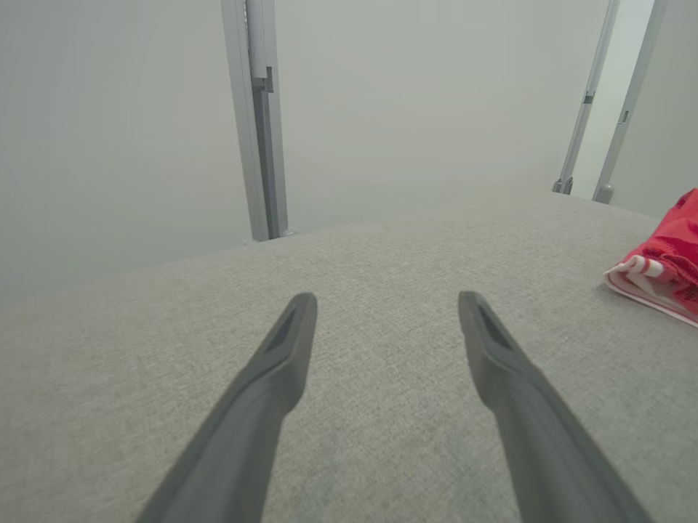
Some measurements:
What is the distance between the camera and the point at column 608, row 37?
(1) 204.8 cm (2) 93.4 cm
2
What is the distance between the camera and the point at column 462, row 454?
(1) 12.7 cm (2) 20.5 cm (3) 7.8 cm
1
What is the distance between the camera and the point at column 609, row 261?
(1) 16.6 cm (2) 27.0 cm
2
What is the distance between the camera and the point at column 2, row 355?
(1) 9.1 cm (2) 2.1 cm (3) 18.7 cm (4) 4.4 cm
3
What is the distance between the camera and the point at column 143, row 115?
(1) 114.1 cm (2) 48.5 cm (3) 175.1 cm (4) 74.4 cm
2
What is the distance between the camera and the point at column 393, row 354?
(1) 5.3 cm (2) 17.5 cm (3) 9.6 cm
2
